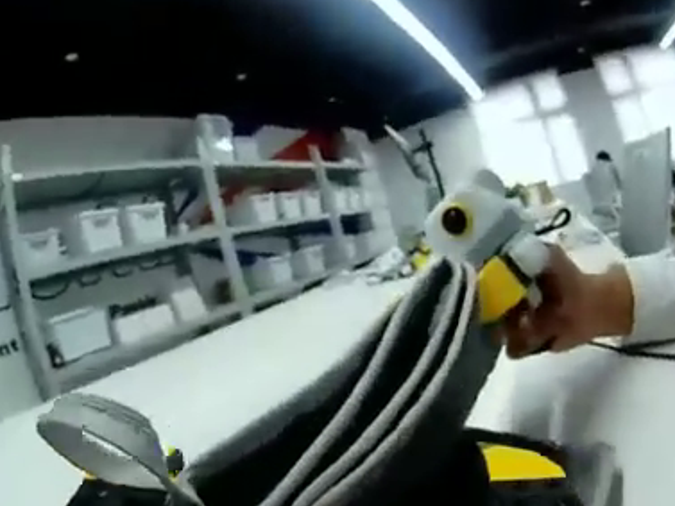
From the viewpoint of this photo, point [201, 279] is 3.21 m away.
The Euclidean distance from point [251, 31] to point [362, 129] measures 3.46 m.
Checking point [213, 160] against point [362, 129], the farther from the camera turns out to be point [362, 129].
